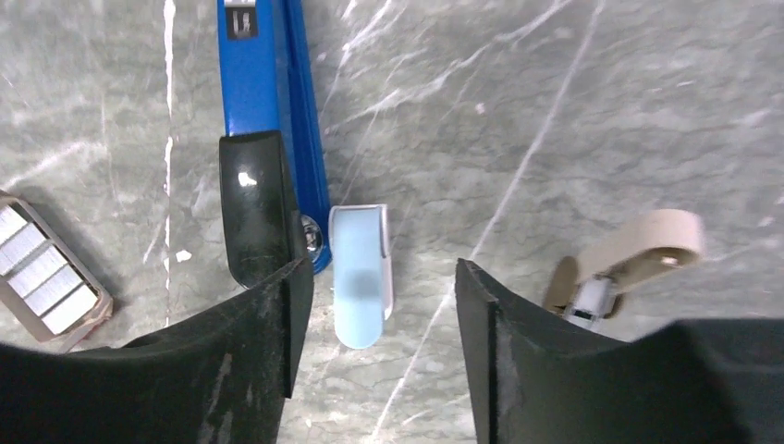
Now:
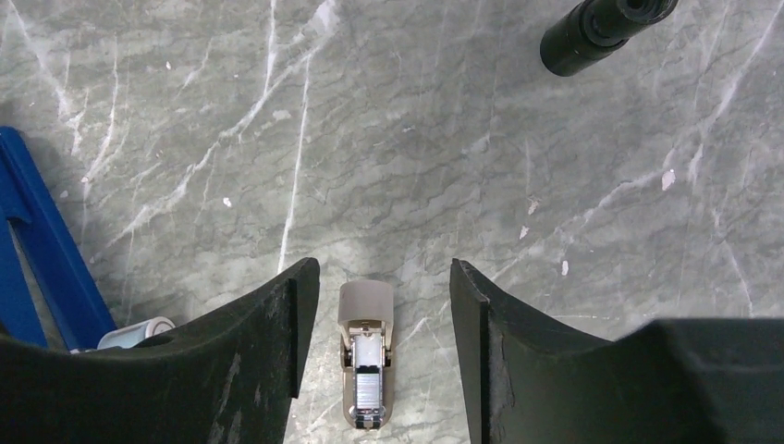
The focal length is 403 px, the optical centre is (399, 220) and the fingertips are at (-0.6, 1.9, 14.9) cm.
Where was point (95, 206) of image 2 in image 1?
[346, 78]
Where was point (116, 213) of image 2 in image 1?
[365, 89]
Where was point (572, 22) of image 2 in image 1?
out of view
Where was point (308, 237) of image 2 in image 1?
[549, 166]
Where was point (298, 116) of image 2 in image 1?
[580, 39]
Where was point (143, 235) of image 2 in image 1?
[386, 119]
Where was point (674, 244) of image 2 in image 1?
out of view
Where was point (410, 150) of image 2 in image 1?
[680, 105]
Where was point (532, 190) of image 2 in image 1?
out of view
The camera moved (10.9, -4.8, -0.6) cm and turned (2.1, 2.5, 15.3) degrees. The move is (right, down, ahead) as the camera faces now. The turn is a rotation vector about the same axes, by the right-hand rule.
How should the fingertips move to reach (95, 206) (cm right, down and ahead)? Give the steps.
In image 1: (346, 78)
Lens distortion: small
Corrected for the turn = (346, 78) rotated by (-2.1, -2.5, -15.3) degrees = (295, 114)
Shift in x = 295 − 95 = 200 px
Pixels from centre = 295 − 399 = -104 px
Depth = (focal length × move right − pixels from centre × move ahead) ÷ shift = (403 × 10.9 − (-104) × (-0.6)) ÷ 200 = (4392.7 − 62.4) ÷ 200 = 4330.3 ÷ 200 = 21.7 cm
Right of the camera ≈ -16.6 cm
Down from the camera ≈ -0.7 cm
From the fingertips = (right, down, depth) − fingertips = (-16.6, -0.7, 21.7) − (-0.6, 1.9, 14.9) = (-16.0, -2.6, 6.8) cm
Between the fingers? no
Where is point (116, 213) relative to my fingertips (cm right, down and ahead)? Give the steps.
In image 1: (365, 89)
Lens distortion: small
Corrected for the turn = (365, 89) rotated by (-2.1, -2.5, -15.3) degrees = (317, 120)
Shift in x = 317 − 116 = 201 px
Pixels from centre = 317 − 399 = -82 px
Depth = (focal length × move right − pixels from centre × move ahead) ÷ shift = (403 × 10.9 − (-82) × (-0.6)) ÷ 201 = (4392.7 − 49.2) ÷ 201 = 4343.5 ÷ 201 = 21.6 cm
Right of the camera ≈ -15.4 cm
Down from the camera ≈ -0.4 cm
From the fingertips = (right, down, depth) − fingertips = (-15.4, -0.4, 21.6) − (-0.6, 1.9, 14.9) = (-14.8, -2.3, 6.7) cm
Between the fingers? no
